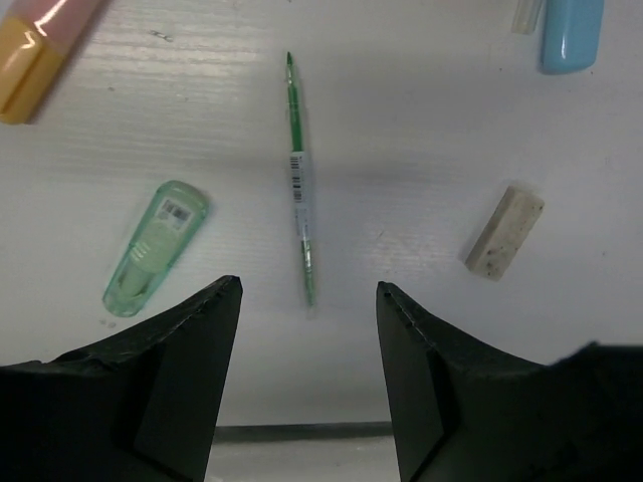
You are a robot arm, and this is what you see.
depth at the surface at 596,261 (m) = 0.250
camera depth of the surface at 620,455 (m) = 0.032
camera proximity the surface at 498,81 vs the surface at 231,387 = surface at 498,81
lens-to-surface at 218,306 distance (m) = 0.123
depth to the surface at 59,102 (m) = 0.184
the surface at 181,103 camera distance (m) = 0.190
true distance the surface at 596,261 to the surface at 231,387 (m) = 0.249
